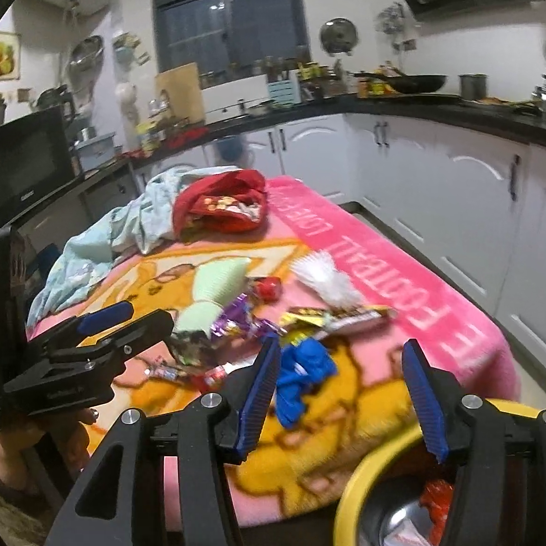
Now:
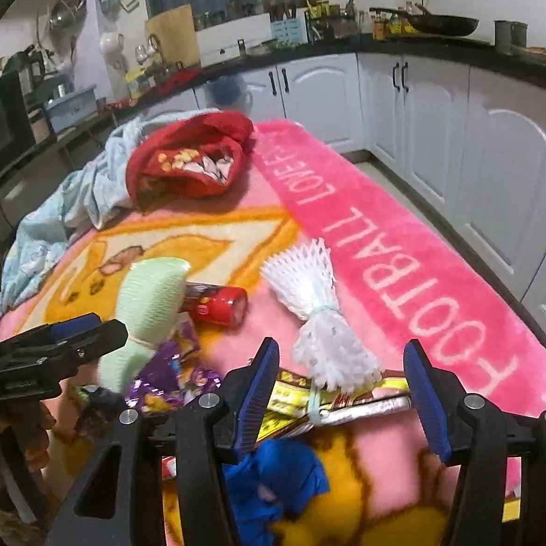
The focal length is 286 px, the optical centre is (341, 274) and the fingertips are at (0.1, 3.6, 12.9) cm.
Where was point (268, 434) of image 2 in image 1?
[302, 337]
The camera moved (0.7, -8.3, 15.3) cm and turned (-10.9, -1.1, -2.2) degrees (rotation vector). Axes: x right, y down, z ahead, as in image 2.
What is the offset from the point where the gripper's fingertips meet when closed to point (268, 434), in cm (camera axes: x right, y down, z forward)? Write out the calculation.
Same point in image 1: (302, 337)
Lens distortion: too large to triangulate
Depth by eye: about 14.0 cm
Right of the camera: about -4.1 cm
Down from the camera: about 9.0 cm
From the fingertips = (right, down, depth) - fingertips = (-4.1, 9.0, 14.0) - (0.1, 3.6, 12.9) = (-4.2, 5.4, 1.1) cm
Between the fingers? no
